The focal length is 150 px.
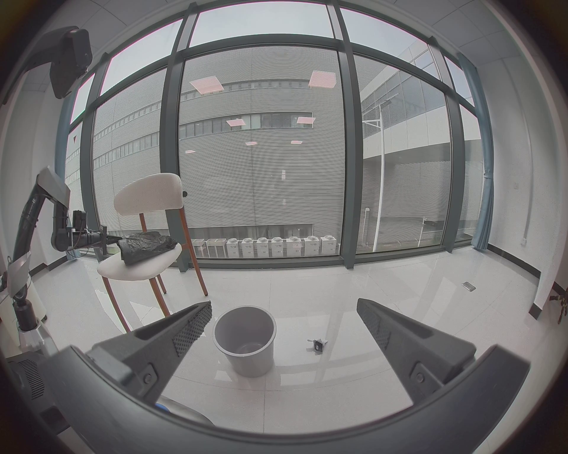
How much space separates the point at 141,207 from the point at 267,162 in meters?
0.884

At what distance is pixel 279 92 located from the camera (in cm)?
95.1

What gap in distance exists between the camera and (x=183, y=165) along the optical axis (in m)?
1.080

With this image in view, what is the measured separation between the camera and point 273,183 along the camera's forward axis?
1154mm

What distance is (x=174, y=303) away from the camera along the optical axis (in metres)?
0.800

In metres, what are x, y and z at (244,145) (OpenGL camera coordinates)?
(-0.292, 0.633, -1.069)

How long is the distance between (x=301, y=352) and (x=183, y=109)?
183.7 cm

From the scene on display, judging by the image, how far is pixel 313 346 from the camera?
1.894ft

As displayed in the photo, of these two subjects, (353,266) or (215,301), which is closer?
(215,301)

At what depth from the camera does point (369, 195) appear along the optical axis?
1.166 m

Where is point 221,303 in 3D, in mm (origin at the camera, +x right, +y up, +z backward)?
(-378, -461, -848)

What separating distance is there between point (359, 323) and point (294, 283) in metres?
0.511

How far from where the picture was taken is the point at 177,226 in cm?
109.6

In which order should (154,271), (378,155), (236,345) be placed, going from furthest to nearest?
1. (378,155)
2. (236,345)
3. (154,271)

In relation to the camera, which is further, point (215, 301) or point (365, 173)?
point (365, 173)

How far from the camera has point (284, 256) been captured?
131.4 centimetres

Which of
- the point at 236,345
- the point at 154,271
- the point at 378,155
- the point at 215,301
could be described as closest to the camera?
the point at 154,271

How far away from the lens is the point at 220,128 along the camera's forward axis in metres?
1.021

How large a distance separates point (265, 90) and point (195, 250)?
58.51 inches

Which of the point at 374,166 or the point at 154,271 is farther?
the point at 374,166

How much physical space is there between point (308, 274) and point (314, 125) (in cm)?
116.2

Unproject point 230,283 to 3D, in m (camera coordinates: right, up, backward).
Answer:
(-0.378, -0.401, -1.045)

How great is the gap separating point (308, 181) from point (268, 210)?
1.287ft
